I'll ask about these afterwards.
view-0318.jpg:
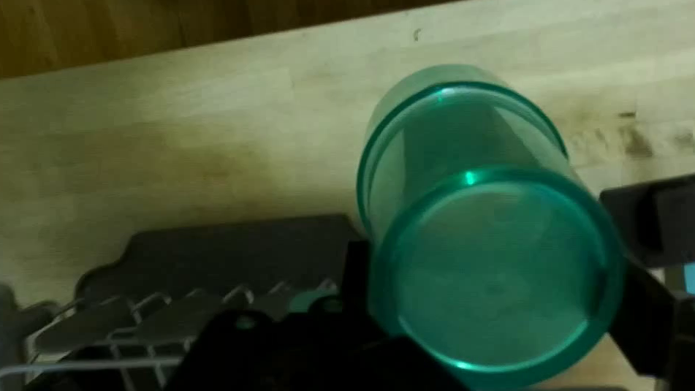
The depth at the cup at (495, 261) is 14.6 cm.
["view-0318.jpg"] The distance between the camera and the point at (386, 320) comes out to 15.0 cm.
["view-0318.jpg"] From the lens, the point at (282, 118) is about 38.1 cm away.
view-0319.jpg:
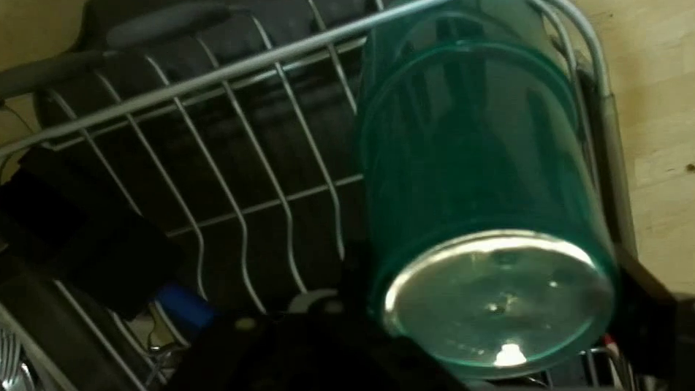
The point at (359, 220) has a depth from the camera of 32.7 cm.
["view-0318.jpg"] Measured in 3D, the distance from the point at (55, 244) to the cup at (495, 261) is 42.0 cm.
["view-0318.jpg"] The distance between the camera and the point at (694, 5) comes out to 30.4 cm.
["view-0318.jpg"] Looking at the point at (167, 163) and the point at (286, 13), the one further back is the point at (286, 13).
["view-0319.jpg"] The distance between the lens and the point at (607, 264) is 12.8 cm.
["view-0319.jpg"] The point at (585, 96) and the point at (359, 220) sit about 14.7 cm from each other.
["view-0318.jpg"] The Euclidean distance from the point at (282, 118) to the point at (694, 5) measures 26.5 cm.
